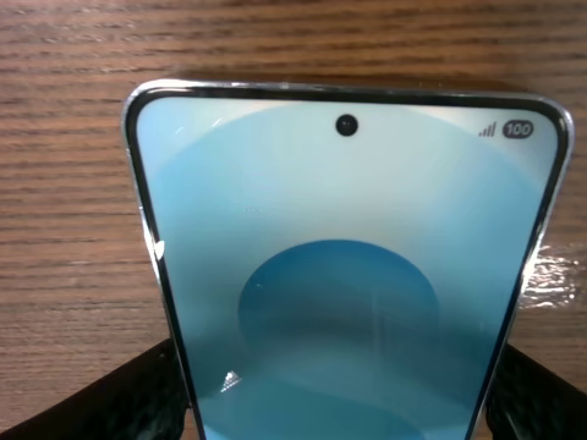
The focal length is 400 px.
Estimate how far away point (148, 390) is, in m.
0.08
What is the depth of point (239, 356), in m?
0.08
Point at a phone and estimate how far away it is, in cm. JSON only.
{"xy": [347, 201], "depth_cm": 6.7}
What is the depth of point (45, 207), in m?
0.08
